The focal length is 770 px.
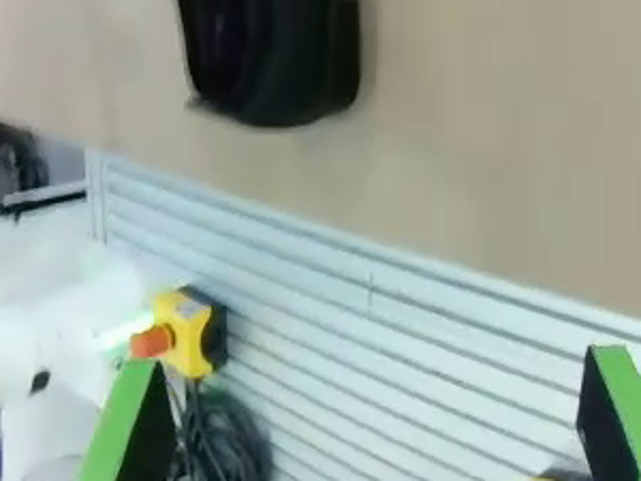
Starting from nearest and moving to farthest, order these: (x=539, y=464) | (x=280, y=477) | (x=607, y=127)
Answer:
1. (x=607, y=127)
2. (x=539, y=464)
3. (x=280, y=477)

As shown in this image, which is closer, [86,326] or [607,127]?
[607,127]

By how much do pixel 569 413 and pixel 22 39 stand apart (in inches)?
26.74

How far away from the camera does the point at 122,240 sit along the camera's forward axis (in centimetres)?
102.1

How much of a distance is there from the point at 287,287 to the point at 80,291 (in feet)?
1.01

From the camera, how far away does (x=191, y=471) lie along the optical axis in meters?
0.97

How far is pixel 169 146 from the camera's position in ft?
2.10

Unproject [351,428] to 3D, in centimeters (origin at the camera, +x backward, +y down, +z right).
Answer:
(-78.1, 19.3, 3.0)

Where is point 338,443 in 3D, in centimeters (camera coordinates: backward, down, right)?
(-80.2, 21.5, 1.7)

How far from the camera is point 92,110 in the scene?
72.1cm

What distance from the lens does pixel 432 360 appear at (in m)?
0.68

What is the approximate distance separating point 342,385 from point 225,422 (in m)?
0.20

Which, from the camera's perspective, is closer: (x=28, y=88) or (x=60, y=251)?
(x=28, y=88)

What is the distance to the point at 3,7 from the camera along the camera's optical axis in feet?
2.71

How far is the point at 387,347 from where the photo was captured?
2.344 feet

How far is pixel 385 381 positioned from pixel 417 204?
11.92 inches

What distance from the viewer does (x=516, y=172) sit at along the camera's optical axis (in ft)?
1.35

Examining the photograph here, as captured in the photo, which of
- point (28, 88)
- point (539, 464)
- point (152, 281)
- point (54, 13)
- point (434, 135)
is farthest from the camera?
point (152, 281)

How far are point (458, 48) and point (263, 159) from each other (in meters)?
0.19

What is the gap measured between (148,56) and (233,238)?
0.27m

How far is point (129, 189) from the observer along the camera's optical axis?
0.98 meters

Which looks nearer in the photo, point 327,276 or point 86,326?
point 327,276

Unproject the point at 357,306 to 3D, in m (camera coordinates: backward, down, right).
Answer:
(-0.728, 0.063, 0.035)
